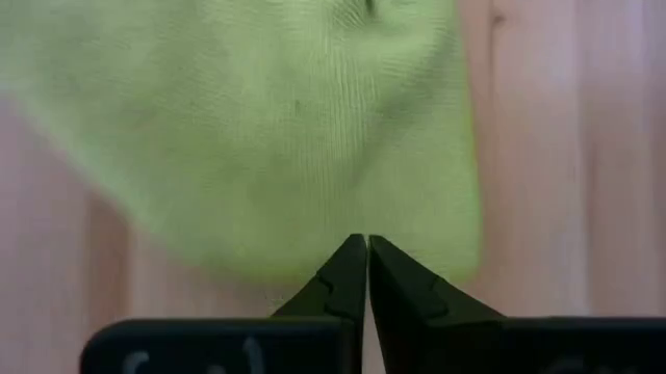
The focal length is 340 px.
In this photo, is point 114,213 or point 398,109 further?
point 398,109

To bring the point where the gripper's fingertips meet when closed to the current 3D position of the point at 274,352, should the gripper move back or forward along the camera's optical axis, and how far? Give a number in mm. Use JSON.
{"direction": "back", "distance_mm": 74}

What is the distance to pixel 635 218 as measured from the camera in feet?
0.517

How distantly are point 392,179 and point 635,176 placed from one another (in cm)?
12.7

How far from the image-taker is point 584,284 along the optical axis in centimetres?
14.7

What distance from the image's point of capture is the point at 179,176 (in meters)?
0.107

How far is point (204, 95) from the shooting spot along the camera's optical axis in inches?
4.34

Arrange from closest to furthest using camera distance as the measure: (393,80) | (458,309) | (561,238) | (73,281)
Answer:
(458,309)
(73,281)
(393,80)
(561,238)

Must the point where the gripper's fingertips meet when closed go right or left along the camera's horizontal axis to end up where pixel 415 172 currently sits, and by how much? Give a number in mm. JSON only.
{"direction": "right", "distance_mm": 20}

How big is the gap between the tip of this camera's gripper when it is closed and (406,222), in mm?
23

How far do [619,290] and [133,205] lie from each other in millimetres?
202

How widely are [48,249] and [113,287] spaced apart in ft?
0.068

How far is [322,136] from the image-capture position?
0.383 ft

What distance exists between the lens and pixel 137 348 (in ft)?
0.116

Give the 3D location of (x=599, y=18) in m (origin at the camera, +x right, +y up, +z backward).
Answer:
(0.126, 0.082, -0.159)

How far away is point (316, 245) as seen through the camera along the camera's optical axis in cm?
11.5

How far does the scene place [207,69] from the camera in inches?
4.37

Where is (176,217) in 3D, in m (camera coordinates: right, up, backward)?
(-0.050, -0.009, -0.106)

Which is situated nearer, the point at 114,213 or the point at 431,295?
the point at 431,295

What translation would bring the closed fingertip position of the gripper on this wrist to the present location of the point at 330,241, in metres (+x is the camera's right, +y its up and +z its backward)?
(-0.012, 0.001, -0.007)

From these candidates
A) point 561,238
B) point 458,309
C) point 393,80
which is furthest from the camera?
point 561,238

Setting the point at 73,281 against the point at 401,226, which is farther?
the point at 401,226

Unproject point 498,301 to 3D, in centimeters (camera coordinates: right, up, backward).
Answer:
(6.6, -4.5, -13.5)

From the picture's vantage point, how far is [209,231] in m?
0.108

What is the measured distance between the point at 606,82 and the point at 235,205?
6.97 inches

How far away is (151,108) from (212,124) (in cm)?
1.9
